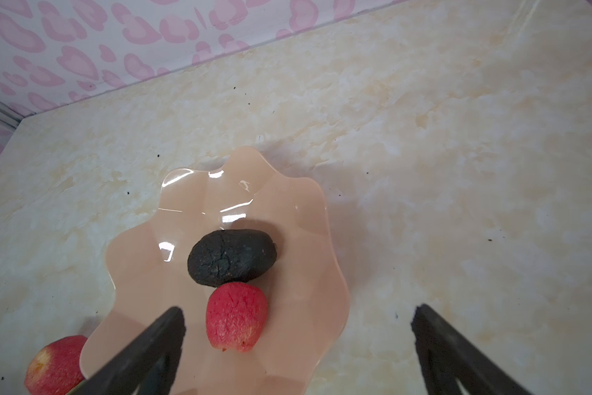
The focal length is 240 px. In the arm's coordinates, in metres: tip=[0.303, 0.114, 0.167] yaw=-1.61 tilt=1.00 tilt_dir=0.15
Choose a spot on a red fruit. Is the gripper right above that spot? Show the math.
Red fruit: pixel (238, 303)
Where the gripper would land: (330, 321)
Gap right in the image: about -0.080 m
Gap up in the image: about 0.013 m
Image right, in the arm's axes = (cos(yaw), sin(yaw)) = (cos(-1.61), sin(-1.61)) = (-0.039, -0.999)
Image up, in the arm's axes = (-sin(yaw), cos(yaw)) = (0.999, -0.039)
Move = gap right * image right + gap up * image up = -0.080 * (-0.039, -0.999) + 0.013 * (0.999, -0.039) = (0.016, 0.079) m
New position = tip + move = (0.303, 0.114) + (0.016, 0.079) = (0.319, 0.193) m
Length of the move = sqrt(0.016^2 + 0.079^2) = 0.081 m
Lined up (within 0.02 m)? 0.081 >= 0.02, so no
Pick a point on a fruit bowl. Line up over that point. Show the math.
Fruit bowl: pixel (243, 195)
Where the gripper would land: (330, 321)
Gap right in the image: about -0.101 m
Gap up in the image: about 0.125 m
Image right, in the arm's axes = (cos(yaw), sin(yaw)) = (cos(-1.61), sin(-1.61)) = (-0.039, -0.999)
Image up, in the arm's axes = (-sin(yaw), cos(yaw)) = (0.999, -0.039)
Move = gap right * image right + gap up * image up = -0.101 * (-0.039, -0.999) + 0.125 * (0.999, -0.039) = (0.129, 0.096) m
New position = tip + move = (0.303, 0.114) + (0.129, 0.096) = (0.432, 0.210) m
Length of the move = sqrt(0.129^2 + 0.096^2) = 0.161 m
Already lined up (within 0.02 m)? 0.161 >= 0.02, so no
